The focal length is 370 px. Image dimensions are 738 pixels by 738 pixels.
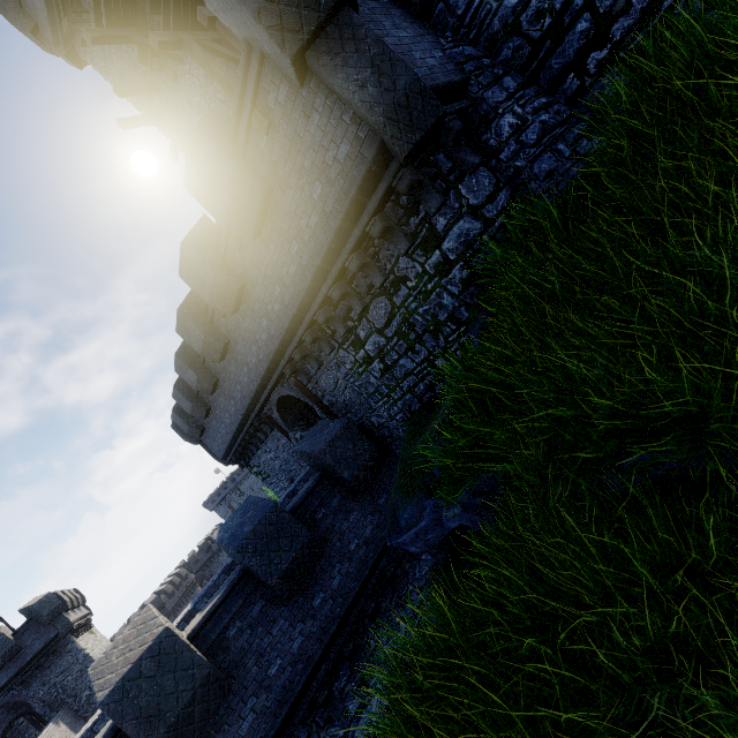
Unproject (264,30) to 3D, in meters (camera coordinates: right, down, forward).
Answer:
(-1.42, -4.61, 5.03)

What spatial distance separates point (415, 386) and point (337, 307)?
9.06 ft

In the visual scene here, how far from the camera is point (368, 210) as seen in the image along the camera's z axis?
6.52 metres

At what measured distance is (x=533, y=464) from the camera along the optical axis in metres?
3.34

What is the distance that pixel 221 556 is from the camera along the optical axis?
7012 centimetres

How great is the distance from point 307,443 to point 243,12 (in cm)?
900

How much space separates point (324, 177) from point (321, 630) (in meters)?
9.69

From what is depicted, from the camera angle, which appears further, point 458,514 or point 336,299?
point 336,299

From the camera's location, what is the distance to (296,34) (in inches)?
201

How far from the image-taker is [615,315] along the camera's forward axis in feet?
9.80

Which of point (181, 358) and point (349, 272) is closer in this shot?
point (349, 272)

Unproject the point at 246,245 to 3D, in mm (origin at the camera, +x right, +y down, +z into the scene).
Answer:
(-2920, -2947, 8773)

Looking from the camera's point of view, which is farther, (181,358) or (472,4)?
(181,358)

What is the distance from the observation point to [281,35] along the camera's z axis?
5.07 m

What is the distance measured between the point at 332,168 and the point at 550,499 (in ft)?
19.6

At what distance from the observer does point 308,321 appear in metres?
9.31

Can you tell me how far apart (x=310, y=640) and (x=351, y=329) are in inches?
286

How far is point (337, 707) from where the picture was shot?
832 cm

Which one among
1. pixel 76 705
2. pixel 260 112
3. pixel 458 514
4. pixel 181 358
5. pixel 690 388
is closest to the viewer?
pixel 690 388

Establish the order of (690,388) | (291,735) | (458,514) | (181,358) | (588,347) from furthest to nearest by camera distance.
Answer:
(181,358) → (291,735) → (458,514) → (588,347) → (690,388)

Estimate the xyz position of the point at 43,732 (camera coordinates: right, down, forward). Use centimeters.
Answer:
(-1839, 2054, 2083)

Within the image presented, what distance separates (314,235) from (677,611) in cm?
732

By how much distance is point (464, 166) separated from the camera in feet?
19.6
